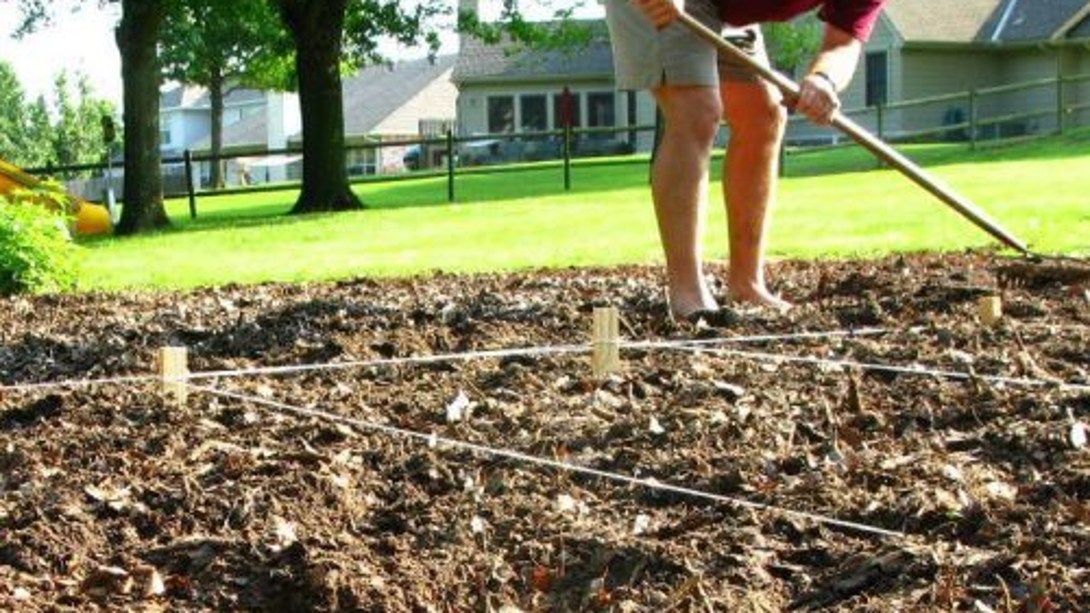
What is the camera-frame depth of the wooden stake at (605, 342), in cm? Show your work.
Edge pixels: (605, 305), (605, 380)
Actual size parallel to the image plane ~ 26.3 cm
Size in the image = 380 - 305 = 75 px
Focal length ~ 1870 px
Depth = focal length * actual size / size in the image = 1870 * 26.3 / 75 = 655.7 cm
